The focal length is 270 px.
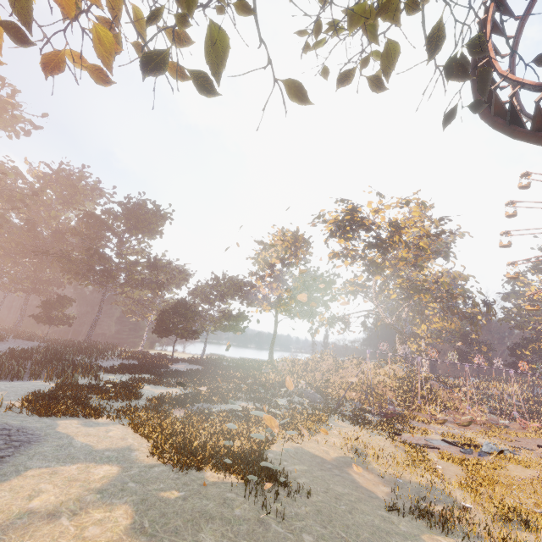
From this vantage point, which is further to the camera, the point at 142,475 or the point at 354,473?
the point at 354,473

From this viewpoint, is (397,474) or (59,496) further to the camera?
(397,474)

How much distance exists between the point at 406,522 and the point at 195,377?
21309mm

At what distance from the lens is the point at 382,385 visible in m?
35.3

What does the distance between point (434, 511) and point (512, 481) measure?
852 centimetres

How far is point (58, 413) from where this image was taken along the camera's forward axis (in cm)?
1263

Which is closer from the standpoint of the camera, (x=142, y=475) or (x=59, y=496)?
(x=59, y=496)

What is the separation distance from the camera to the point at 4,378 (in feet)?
67.0

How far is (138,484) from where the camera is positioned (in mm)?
7980

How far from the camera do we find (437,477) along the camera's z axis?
1203 cm

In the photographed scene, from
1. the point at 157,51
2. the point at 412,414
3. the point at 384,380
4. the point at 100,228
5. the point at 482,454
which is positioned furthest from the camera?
the point at 100,228

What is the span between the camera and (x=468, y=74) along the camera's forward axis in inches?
227

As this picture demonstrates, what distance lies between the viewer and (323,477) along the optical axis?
1050 cm

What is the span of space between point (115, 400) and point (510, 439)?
3203 cm

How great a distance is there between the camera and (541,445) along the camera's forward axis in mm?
22906

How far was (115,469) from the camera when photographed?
340 inches

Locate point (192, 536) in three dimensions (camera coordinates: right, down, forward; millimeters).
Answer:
(-1804, 6115, 6242)

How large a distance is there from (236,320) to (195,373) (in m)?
30.0

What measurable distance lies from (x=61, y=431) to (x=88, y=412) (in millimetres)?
2103

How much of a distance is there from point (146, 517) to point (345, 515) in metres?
5.61

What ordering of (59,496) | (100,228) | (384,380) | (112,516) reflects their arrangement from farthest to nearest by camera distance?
(100,228) > (384,380) > (59,496) > (112,516)

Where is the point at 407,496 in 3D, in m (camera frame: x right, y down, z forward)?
(5.42, 8.94, 10.73)

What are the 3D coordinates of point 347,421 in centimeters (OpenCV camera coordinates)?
(533, 1045, 1884)
